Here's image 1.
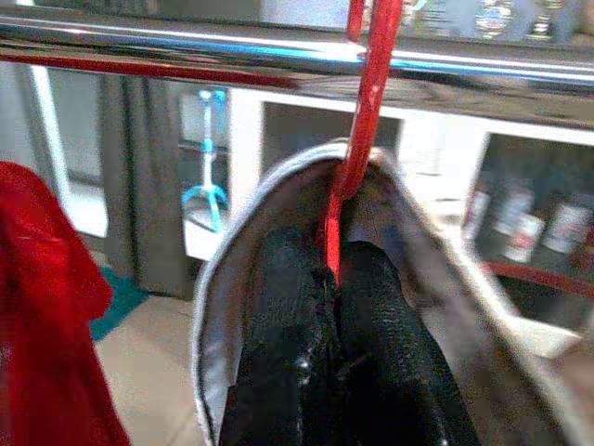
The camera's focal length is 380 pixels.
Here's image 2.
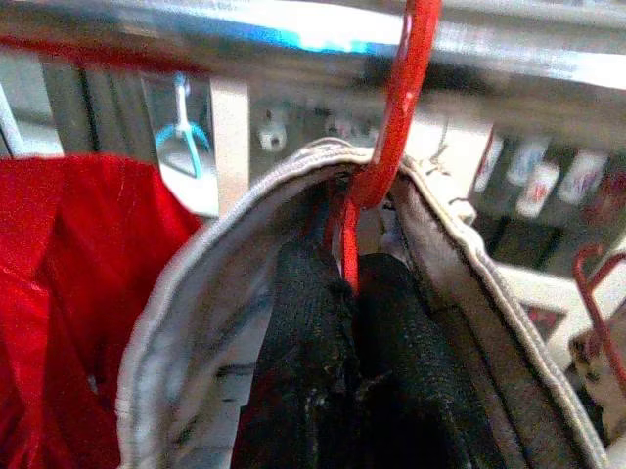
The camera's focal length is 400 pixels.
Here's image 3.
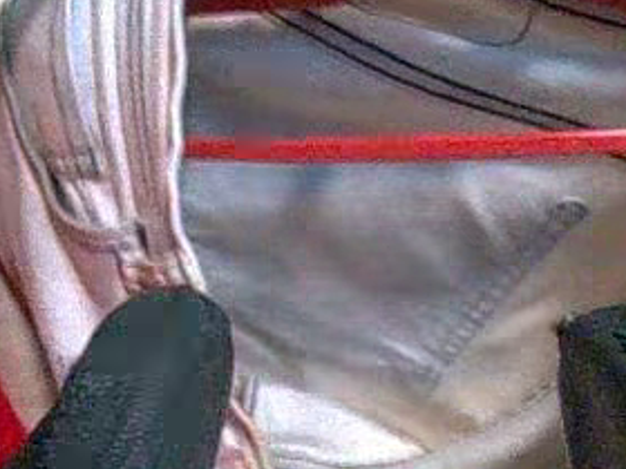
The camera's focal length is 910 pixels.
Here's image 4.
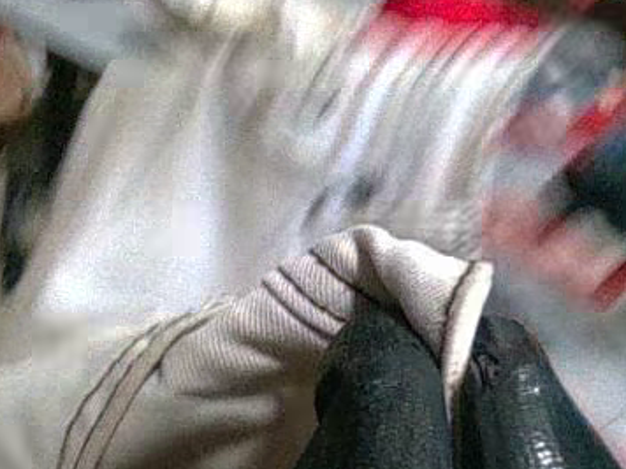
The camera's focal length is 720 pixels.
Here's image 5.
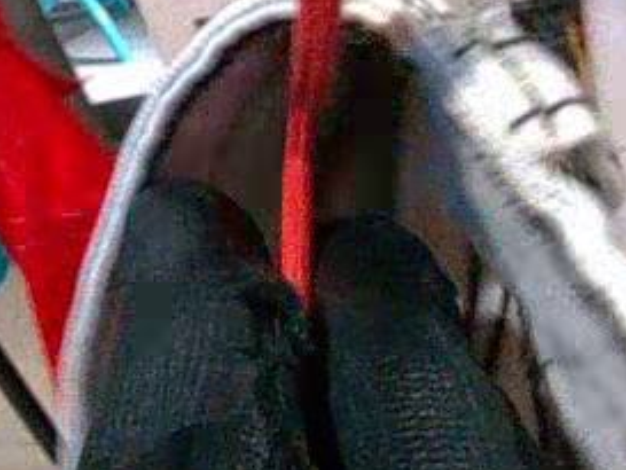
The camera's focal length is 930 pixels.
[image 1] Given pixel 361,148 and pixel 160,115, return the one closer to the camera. pixel 361,148
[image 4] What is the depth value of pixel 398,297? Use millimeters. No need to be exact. ~88 mm
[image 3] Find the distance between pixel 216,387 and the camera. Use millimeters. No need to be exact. ~87 mm
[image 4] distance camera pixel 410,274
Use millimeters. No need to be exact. ~88 mm
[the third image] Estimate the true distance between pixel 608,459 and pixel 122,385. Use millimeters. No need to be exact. ~45 mm
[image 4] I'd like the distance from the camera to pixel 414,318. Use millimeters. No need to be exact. ~83 mm
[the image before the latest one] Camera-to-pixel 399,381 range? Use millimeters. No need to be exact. ~69 mm
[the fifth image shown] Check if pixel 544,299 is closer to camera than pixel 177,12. yes
